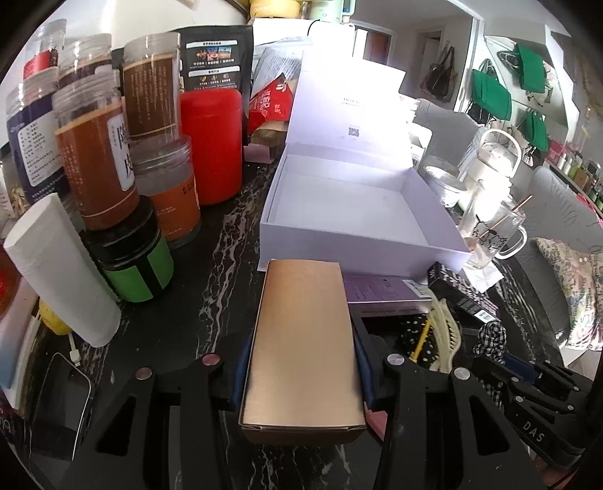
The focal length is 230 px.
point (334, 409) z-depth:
65 millimetres
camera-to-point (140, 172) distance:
163 millimetres
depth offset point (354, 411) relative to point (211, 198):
-220 millimetres
